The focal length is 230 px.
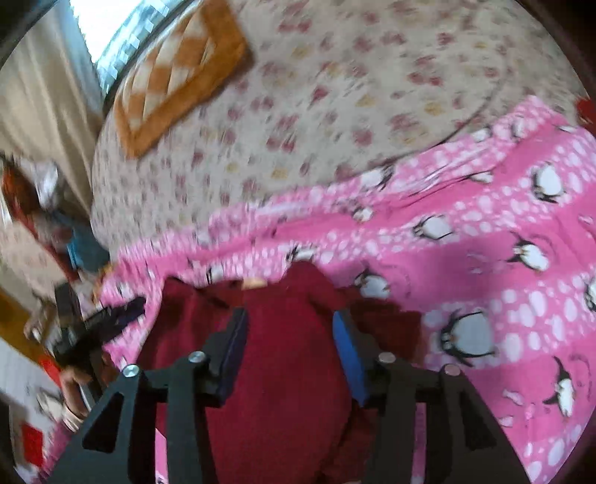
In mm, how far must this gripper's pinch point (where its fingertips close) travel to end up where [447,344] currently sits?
135

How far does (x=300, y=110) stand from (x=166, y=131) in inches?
11.27

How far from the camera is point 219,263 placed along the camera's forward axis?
422mm

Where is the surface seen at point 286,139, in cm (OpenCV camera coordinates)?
(-0.2, -17.8, 32.3)

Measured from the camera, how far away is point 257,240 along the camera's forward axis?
0.38m

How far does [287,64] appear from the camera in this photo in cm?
27.1

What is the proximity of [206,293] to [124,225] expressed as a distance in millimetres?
479

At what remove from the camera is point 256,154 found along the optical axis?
34.9 centimetres

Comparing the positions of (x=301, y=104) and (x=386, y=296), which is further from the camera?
(x=301, y=104)

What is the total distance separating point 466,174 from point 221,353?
12.63 inches

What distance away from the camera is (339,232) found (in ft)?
1.00

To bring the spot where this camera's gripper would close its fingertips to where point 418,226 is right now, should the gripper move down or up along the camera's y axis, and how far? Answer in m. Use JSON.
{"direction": "up", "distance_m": 0.070}

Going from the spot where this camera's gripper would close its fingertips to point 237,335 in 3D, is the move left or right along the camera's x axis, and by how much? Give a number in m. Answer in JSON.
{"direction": "left", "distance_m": 0.024}

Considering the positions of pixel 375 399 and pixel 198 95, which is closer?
pixel 375 399

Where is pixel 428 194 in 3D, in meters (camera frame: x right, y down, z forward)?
(0.183, -0.077, 0.249)

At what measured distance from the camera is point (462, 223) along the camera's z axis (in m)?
0.20

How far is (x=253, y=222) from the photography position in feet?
1.21

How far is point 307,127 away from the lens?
30.6 cm

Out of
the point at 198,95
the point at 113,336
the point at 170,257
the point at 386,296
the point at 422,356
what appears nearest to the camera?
the point at 422,356

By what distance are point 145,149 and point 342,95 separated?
43.9 centimetres

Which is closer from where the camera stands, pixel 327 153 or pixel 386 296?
pixel 386 296

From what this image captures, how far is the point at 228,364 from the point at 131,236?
67.6 cm

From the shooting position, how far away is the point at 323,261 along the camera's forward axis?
289mm

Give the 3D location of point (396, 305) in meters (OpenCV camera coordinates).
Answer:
(0.102, 0.048, 0.193)

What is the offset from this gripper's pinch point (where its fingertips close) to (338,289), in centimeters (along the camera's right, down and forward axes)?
(5.4, 0.2, 11.1)

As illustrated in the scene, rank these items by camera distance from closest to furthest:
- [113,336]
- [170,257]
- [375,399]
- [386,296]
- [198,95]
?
[375,399]
[386,296]
[113,336]
[198,95]
[170,257]

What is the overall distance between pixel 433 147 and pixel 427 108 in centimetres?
5.9
